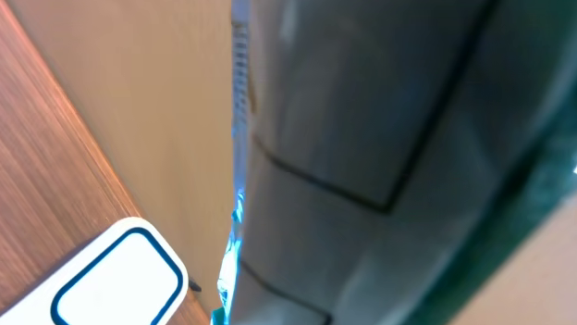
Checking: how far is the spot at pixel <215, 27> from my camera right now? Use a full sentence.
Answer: Seen from the camera, the spot at pixel <215, 27> lies at a depth of 30.4cm.
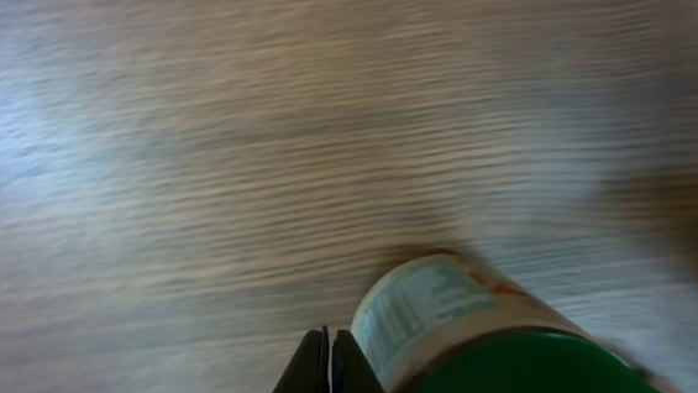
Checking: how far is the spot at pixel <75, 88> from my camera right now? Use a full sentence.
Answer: Seen from the camera, the spot at pixel <75, 88> lies at a depth of 12.9cm.
